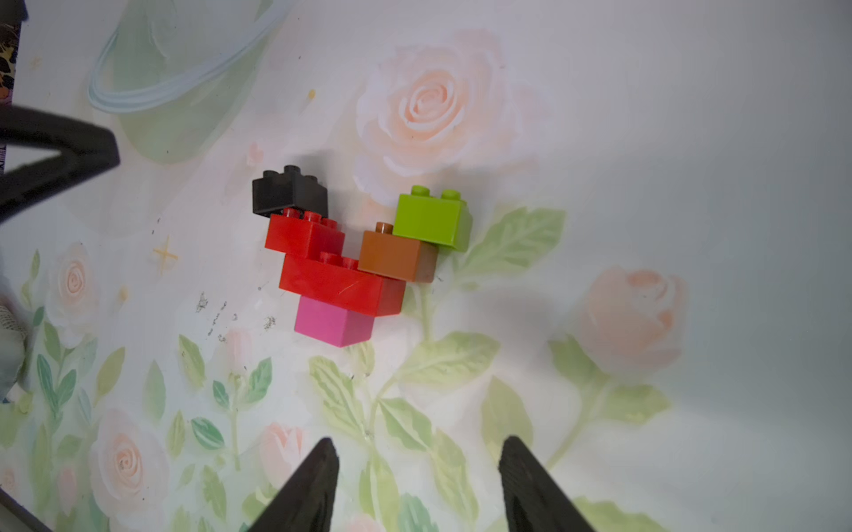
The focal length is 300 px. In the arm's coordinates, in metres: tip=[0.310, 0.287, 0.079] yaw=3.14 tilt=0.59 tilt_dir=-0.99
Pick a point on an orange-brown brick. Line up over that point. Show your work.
Orange-brown brick: at (397, 257)
Going straight down, the gripper lands at: (467, 378)
Error right in the image ~ -0.029 m
Error up in the image ~ 0.061 m
Image right, in the arm's axes = (cos(yaw), sin(yaw)) = (cos(3.14), sin(3.14)) = (-1.000, 0.002)
Image up, in the arm's axes = (-sin(yaw), cos(yaw)) = (-0.002, -1.000)
Move = error right * image right + error up * image up = -0.029 * (-1.000, 0.002) + 0.061 * (-0.002, -1.000) = (0.029, -0.061) m
New position = tip + move = (0.310, 0.287) + (0.029, -0.061) = (0.339, 0.226) m
Distance to move = sqrt(0.029**2 + (-0.061)**2) = 0.068 m
Lined up already (within 0.02 m)? 0.068 >= 0.02, so no
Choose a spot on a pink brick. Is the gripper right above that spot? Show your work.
Pink brick: at (341, 327)
Going straight down, the gripper lands at: (467, 378)
Error right in the image ~ -0.063 m
Error up in the image ~ 0.026 m
Image right, in the arm's axes = (cos(yaw), sin(yaw)) = (cos(3.14), sin(3.14)) = (-1.000, 0.002)
Image up, in the arm's axes = (-sin(yaw), cos(yaw)) = (-0.002, -1.000)
Move = error right * image right + error up * image up = -0.063 * (-1.000, 0.002) + 0.026 * (-0.002, -1.000) = (0.063, -0.026) m
New position = tip + move = (0.310, 0.287) + (0.063, -0.026) = (0.373, 0.261) m
Distance to move = sqrt(0.063**2 + (-0.026)**2) = 0.068 m
Lined up (within 0.02 m)? 0.068 >= 0.02, so no
